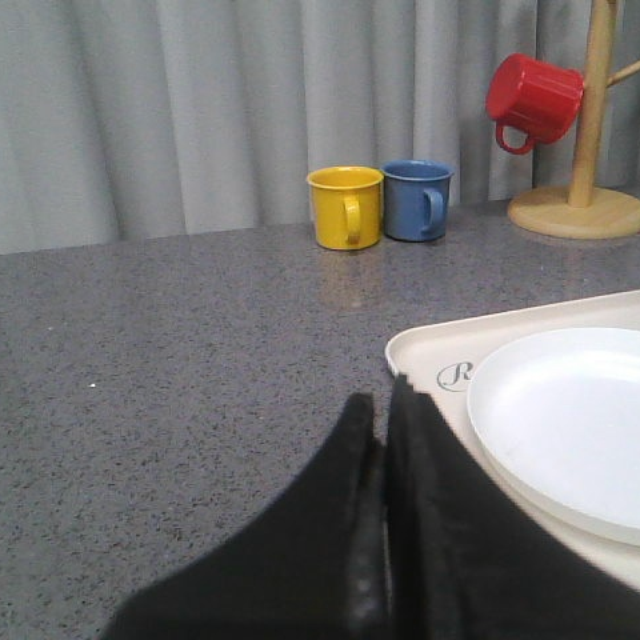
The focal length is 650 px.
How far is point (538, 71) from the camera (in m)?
0.624
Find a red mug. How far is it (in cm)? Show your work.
Position in the image: (532, 96)
Opposite edges: (488, 94), (572, 120)
Apparent size = √((572 − 488)² + (120 − 94)²) = 88 px
Actual size ≈ 8.7 cm
Depth = focal length × actual size ÷ apparent size = 650 × 8.7 ÷ 88 = 64.3 cm
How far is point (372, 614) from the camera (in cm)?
6.2
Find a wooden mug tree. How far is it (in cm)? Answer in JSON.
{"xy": [580, 210], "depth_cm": 71.3}
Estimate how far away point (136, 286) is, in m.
0.576
